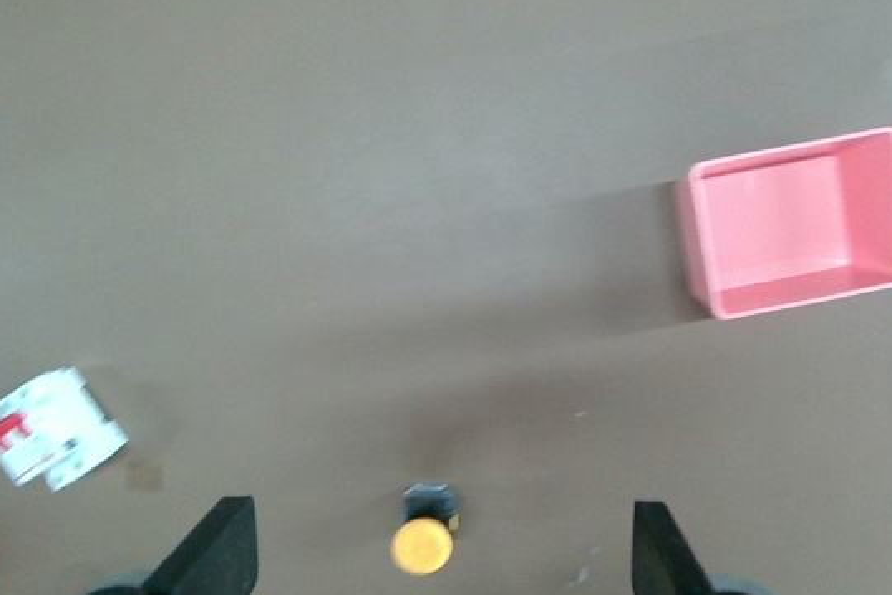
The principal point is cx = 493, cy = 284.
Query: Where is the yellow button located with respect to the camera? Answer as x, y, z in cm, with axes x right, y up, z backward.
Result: (-5.1, -18.2, -44.2)
